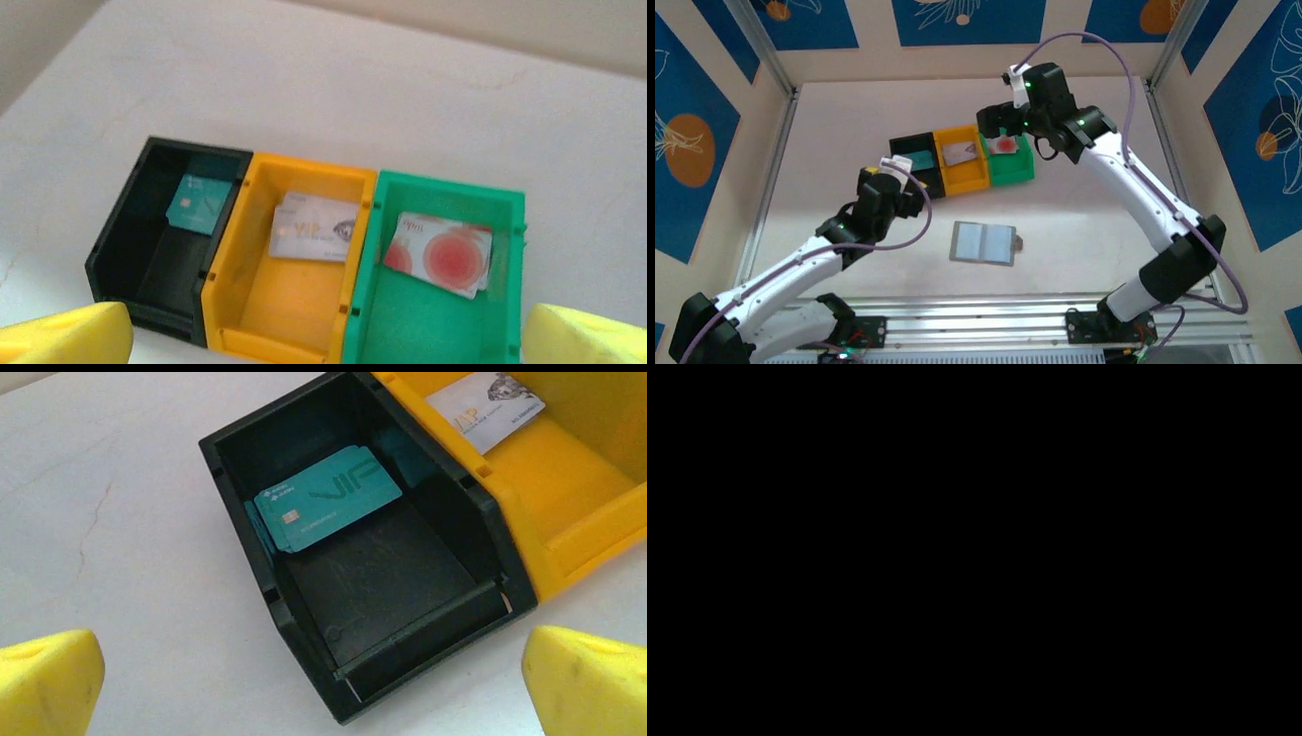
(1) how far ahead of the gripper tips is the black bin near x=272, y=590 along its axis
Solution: approx. 9.4 cm
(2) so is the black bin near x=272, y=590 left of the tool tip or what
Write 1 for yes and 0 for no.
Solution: 1
